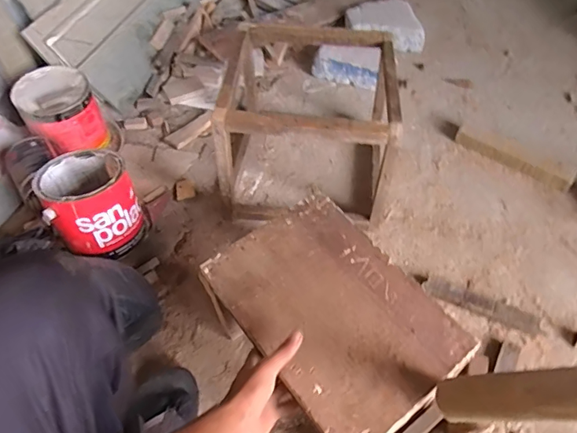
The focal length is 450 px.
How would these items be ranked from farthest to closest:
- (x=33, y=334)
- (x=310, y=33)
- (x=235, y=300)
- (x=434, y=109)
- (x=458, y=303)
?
(x=434, y=109) > (x=310, y=33) > (x=458, y=303) > (x=235, y=300) > (x=33, y=334)

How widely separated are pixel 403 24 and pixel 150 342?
1094 millimetres

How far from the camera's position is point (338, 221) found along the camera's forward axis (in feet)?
2.24

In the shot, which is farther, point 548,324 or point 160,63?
point 160,63

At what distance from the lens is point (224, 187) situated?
2.899 feet

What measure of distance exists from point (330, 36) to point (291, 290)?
1.810 ft

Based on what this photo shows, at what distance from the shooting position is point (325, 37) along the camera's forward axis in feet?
2.96

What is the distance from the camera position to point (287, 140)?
107.5 cm

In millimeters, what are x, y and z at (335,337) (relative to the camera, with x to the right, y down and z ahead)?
(61, 155, 579)

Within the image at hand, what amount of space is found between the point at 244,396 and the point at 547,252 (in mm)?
705

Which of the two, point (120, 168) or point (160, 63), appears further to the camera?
point (160, 63)

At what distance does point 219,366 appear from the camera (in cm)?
78.0

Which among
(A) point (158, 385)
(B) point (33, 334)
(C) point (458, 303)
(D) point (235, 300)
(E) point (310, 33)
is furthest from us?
(E) point (310, 33)

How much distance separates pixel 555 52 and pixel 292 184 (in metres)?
0.93

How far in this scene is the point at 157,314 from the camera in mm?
768

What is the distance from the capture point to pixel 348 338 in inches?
22.70

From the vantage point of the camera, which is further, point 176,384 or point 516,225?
point 516,225

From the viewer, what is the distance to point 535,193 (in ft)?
3.21

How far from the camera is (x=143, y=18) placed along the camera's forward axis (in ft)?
4.03

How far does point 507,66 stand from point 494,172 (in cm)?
43.7

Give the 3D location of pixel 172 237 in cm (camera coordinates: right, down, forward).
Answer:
(-24.0, 4.3, 94.9)

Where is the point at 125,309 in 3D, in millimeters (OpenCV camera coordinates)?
(-252, 145, 713)

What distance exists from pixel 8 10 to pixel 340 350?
99.3 centimetres
